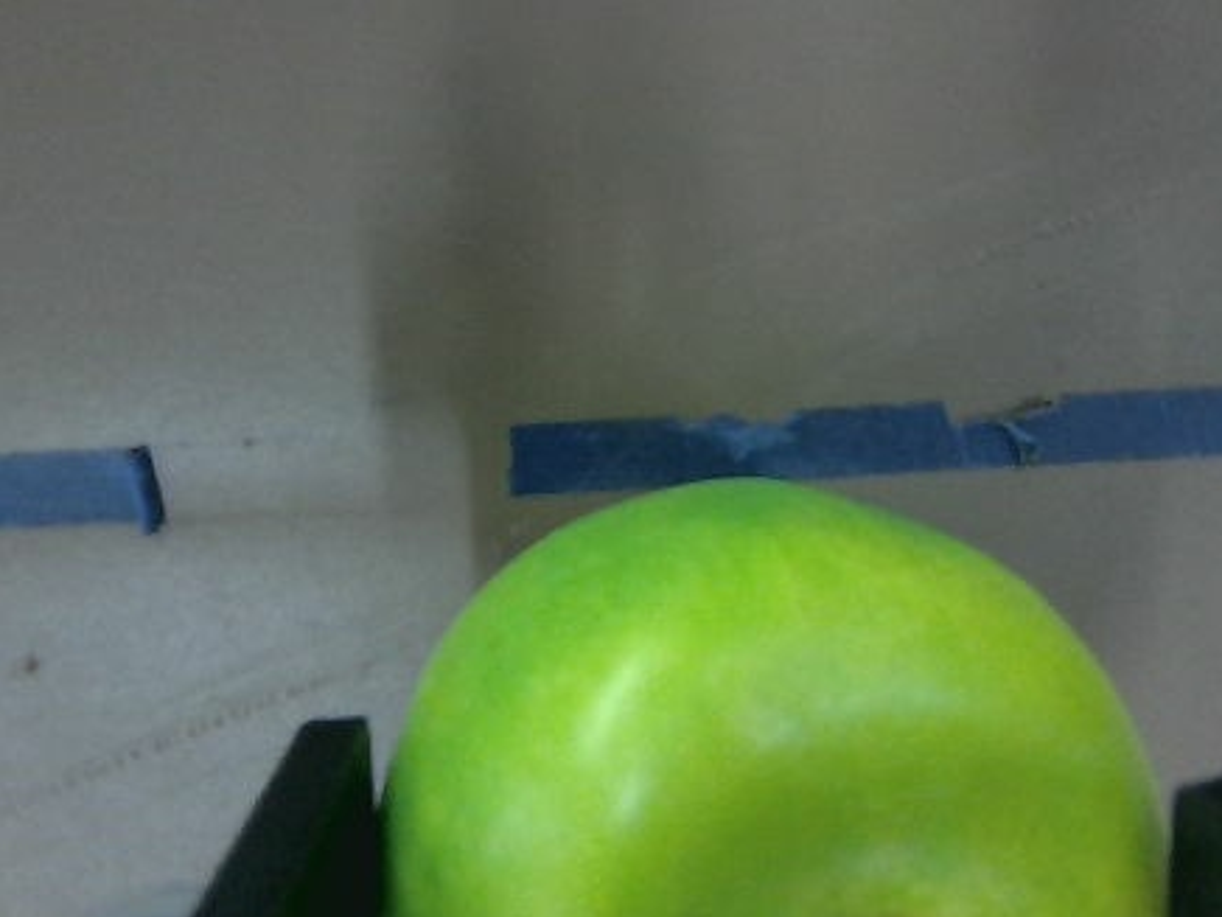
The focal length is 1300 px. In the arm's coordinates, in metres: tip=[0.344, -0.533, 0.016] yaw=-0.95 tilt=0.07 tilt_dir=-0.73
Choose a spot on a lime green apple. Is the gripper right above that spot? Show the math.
Lime green apple: pixel (744, 708)
Spot straight below the gripper: (768, 735)
Error right in the image ~ -0.006 m
Error up in the image ~ 0.015 m
Image right, in the arm's axes = (cos(yaw), sin(yaw)) = (cos(-0.95), sin(-0.95)) = (0.582, -0.813)
Image up, in the arm's axes = (-sin(yaw), cos(yaw)) = (0.813, 0.582)
Move = error right * image right + error up * image up = -0.006 * (0.582, -0.813) + 0.015 * (0.813, 0.582) = (0.009, 0.014) m
Goal = tip + move = (0.344, -0.533) + (0.009, 0.014) = (0.353, -0.519) m
Distance to move = sqrt(0.009**2 + 0.014**2) = 0.017 m
Lined up (within 0.02 m)? 0.017 < 0.02, so yes
